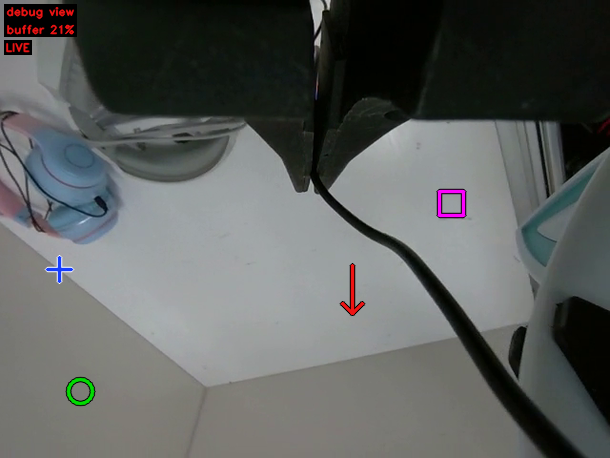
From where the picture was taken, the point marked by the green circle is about 23.6 in away.
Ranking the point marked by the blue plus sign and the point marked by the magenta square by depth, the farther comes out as the point marked by the blue plus sign.
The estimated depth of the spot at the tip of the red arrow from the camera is 25.2 in.
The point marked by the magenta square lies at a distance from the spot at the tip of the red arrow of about 10.2 in.
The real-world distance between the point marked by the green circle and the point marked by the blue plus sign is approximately 8.1 in.
